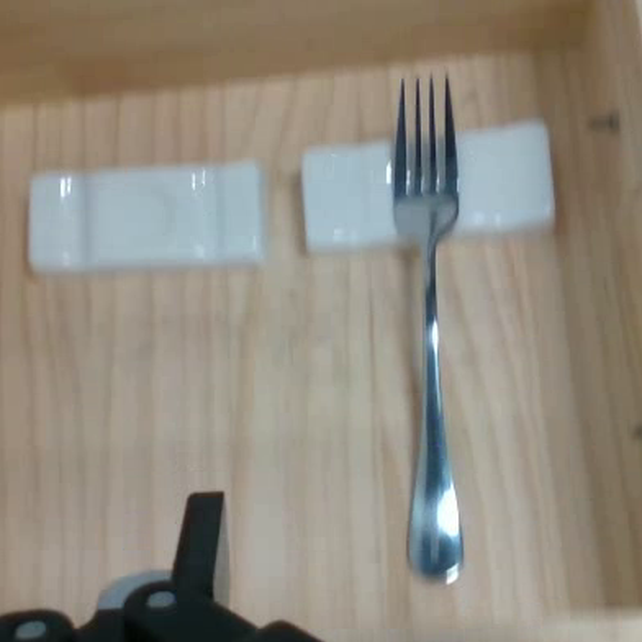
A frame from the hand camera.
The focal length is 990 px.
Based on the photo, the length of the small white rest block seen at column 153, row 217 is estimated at 101 mm.
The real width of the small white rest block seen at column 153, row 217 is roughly 44 mm.
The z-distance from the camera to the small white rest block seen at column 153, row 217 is 422 mm.
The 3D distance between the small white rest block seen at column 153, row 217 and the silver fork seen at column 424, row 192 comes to 115 mm.
